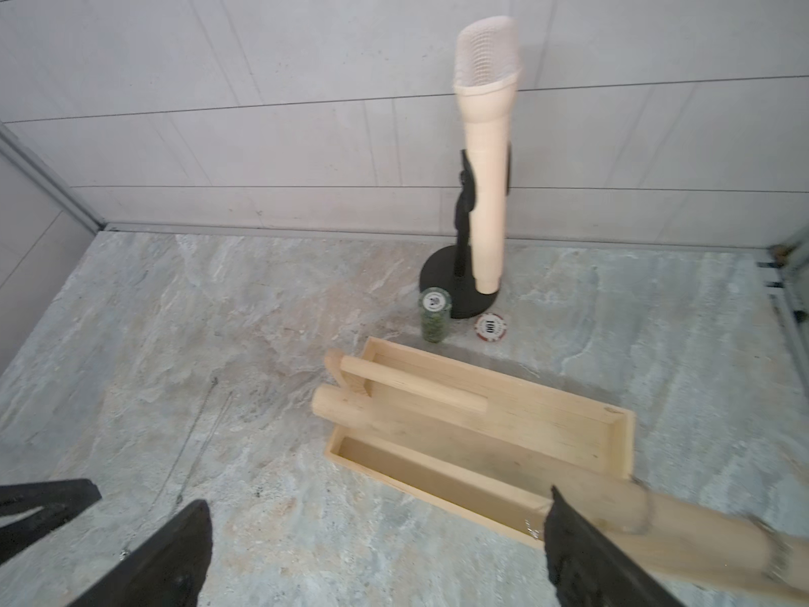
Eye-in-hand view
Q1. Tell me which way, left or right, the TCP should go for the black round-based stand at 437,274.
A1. Right.

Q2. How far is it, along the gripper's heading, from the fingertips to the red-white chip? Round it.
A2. 35 cm.

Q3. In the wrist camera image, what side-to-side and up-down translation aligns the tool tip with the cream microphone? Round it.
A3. Right: 8 cm, up: 13 cm.

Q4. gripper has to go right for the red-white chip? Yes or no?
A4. Yes.

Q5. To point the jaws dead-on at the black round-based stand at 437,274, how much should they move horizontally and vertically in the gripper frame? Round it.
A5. Right: 9 cm, down: 8 cm.

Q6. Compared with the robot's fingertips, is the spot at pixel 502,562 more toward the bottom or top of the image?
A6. Bottom.

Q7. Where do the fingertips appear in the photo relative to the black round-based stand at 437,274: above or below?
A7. Below.

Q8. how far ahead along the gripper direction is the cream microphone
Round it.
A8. 23 cm.

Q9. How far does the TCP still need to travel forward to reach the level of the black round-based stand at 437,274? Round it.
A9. 41 cm.

